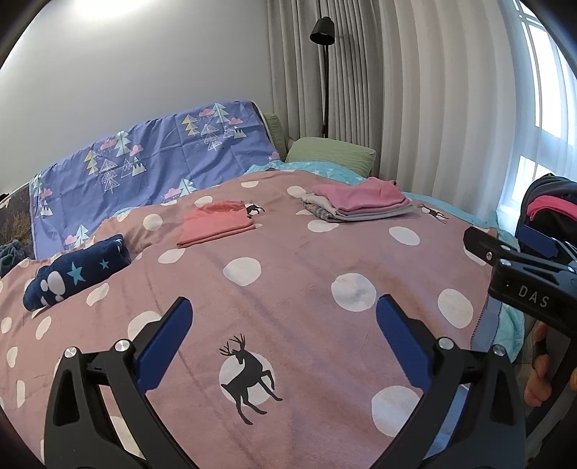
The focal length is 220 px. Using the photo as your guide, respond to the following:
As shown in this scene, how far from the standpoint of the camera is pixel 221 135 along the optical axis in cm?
111.4

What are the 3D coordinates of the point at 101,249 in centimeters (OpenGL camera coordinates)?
(-46.3, -3.8, -41.0)

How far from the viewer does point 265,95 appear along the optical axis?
143.1 centimetres

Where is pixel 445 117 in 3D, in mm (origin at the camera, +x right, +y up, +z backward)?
(706, 516, -688)

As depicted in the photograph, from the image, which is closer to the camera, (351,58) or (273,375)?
(273,375)

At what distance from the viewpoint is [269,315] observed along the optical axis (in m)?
0.283

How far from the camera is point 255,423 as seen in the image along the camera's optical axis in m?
0.167

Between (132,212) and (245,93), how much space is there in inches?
45.77

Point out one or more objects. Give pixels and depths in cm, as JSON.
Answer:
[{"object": "polka-dot blanket", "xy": [289, 260], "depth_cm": 37.4}]

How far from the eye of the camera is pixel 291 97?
4.406 ft

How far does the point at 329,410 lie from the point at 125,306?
0.356 m

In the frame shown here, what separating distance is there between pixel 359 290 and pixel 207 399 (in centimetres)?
25.3

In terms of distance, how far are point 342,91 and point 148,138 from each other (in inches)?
41.96

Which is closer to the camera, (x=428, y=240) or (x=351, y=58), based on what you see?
(x=428, y=240)

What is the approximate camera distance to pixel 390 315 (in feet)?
0.305

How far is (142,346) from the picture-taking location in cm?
6.3

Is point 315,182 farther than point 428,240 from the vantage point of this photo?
Yes

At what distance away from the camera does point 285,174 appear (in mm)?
875
